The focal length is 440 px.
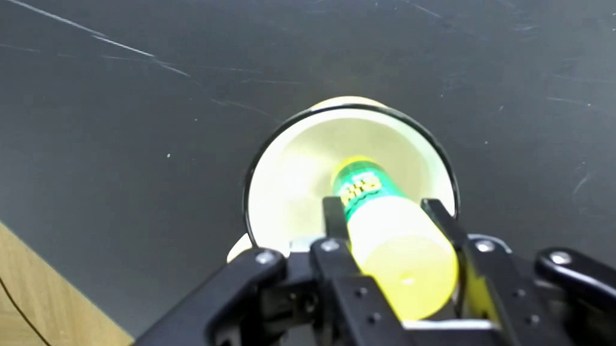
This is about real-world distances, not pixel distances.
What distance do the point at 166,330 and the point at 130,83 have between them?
0.22 meters

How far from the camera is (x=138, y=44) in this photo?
10.71 inches

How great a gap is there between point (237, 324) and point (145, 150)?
21.6cm

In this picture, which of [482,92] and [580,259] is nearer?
[580,259]

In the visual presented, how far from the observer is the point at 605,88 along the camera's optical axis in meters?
0.25

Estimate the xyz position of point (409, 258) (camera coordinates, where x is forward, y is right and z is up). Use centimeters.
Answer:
(12.8, 2.9, -2.5)

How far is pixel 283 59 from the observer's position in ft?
0.87

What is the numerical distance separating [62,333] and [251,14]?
4.215ft

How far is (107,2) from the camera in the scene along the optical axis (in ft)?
0.88

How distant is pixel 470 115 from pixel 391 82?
0.168 feet

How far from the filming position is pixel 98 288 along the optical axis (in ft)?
1.05

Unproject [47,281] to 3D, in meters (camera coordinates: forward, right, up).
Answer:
(1.175, -0.698, -0.292)

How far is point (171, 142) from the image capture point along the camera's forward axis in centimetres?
28.7

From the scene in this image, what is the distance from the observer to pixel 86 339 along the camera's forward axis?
1.23 metres

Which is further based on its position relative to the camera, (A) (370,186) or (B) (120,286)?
(B) (120,286)

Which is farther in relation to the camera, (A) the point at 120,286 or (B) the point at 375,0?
(A) the point at 120,286

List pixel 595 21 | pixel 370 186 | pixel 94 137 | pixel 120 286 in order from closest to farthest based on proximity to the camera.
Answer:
pixel 370 186 < pixel 595 21 < pixel 94 137 < pixel 120 286

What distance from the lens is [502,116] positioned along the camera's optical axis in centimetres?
26.4

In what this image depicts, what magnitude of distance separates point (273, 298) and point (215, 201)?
0.19m

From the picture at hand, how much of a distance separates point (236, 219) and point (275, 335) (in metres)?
0.18

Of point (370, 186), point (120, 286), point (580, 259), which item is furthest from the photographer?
point (120, 286)

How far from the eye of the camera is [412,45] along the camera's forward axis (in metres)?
0.26

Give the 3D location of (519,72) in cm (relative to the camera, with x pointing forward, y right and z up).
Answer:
(25.7, 12.2, 5.8)
